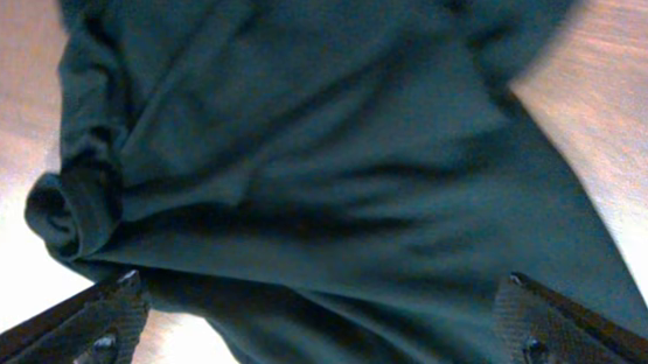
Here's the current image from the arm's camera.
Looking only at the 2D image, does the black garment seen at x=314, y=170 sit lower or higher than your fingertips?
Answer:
higher
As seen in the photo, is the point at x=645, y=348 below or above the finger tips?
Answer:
below
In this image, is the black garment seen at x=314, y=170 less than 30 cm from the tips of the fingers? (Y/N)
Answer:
Y
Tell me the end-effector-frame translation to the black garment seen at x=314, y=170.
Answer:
left: 0.5 cm, down: 5.9 cm, forward: 18.0 cm
